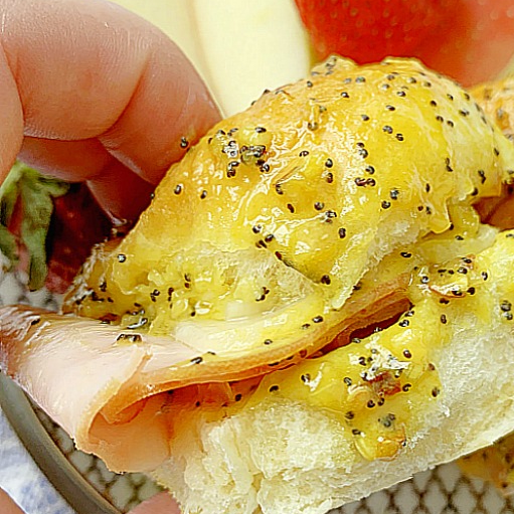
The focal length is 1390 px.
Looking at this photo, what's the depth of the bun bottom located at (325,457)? 17.7 centimeters
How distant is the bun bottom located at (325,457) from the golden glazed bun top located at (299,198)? 3.3 centimeters
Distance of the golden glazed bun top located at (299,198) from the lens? 18.0 centimeters
